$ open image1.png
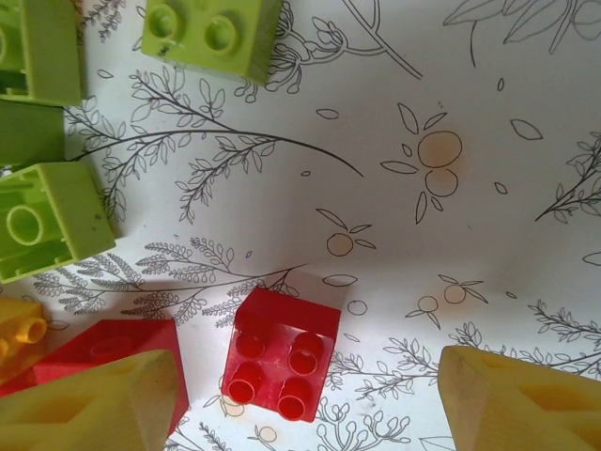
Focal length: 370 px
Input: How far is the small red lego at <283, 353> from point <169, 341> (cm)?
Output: 4.9
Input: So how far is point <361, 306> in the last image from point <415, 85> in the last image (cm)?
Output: 7.2
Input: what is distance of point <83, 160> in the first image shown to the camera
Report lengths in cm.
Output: 13.1
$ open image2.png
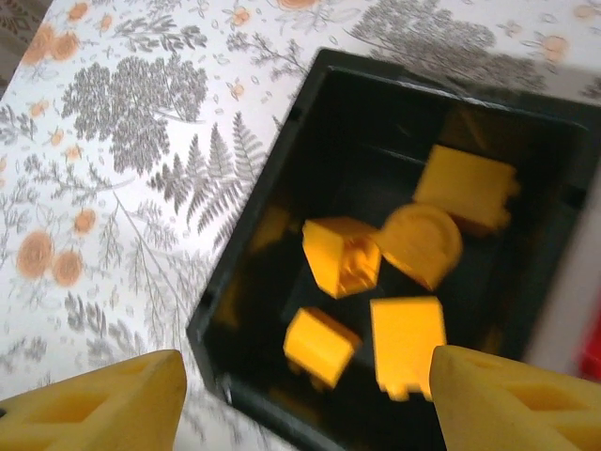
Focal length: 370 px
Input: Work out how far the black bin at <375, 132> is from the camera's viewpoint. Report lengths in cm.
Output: 19.9
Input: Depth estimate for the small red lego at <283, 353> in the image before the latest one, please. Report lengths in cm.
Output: 11.1
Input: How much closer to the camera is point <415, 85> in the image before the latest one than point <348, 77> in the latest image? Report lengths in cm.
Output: 5.2
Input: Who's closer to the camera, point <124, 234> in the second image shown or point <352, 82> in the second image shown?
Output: point <352, 82> in the second image shown
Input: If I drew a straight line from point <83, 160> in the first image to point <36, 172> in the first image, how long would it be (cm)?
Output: 2.2
